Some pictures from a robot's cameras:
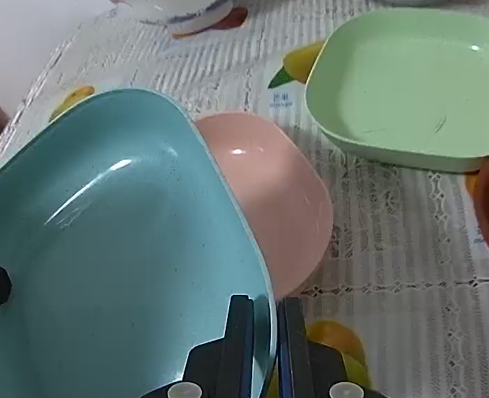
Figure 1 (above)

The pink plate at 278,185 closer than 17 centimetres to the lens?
no

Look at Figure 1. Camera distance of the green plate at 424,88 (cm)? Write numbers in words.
twenty-seven centimetres

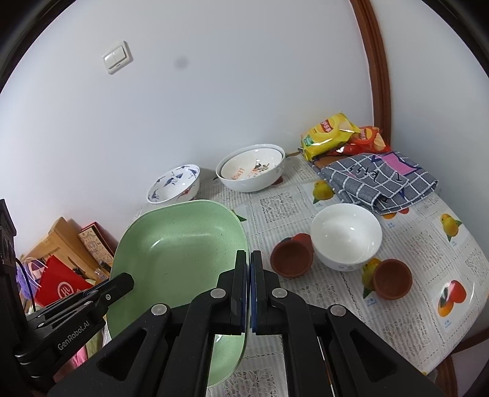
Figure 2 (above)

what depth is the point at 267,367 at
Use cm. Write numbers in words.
twenty centimetres

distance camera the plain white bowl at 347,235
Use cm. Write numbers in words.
thirty-one centimetres

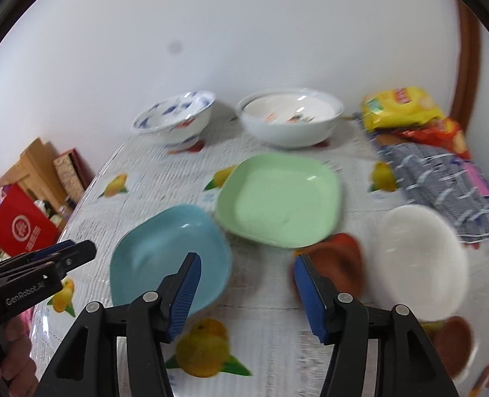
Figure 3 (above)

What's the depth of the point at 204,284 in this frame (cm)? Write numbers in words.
nineteen centimetres

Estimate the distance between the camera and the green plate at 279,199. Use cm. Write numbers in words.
twenty-seven centimetres

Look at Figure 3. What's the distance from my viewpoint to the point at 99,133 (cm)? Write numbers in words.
fifty-two centimetres

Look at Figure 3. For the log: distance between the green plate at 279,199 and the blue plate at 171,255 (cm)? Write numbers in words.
fifteen centimetres

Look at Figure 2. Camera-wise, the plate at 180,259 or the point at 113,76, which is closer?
the plate at 180,259

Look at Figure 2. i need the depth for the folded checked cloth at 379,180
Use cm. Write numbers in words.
thirty-six centimetres

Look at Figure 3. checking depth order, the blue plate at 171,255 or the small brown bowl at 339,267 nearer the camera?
the small brown bowl

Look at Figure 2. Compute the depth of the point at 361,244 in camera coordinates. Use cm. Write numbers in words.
twenty-nine centimetres

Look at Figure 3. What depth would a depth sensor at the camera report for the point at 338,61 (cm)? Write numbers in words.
thirty-five centimetres

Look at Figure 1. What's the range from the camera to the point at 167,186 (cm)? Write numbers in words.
sixteen centimetres

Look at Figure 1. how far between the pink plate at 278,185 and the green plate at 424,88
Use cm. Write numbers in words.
thirteen centimetres

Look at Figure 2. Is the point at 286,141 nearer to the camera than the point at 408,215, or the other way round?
the point at 408,215

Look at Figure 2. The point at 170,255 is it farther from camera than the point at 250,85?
no

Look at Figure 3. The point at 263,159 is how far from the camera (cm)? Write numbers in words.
twenty-nine centimetres

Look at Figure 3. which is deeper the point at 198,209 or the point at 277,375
the point at 198,209

